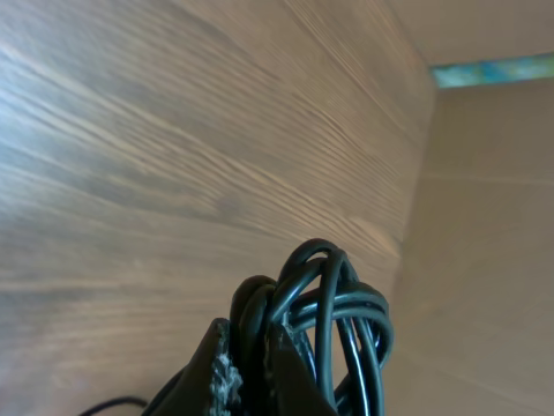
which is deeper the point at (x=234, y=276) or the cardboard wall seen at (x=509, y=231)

cardboard wall seen at (x=509, y=231)

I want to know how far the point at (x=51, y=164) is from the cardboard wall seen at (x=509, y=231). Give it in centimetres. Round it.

75

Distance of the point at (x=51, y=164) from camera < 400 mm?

yes

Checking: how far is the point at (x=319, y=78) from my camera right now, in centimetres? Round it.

54

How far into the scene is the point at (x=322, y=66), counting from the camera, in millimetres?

545

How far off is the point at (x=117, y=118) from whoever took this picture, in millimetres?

328

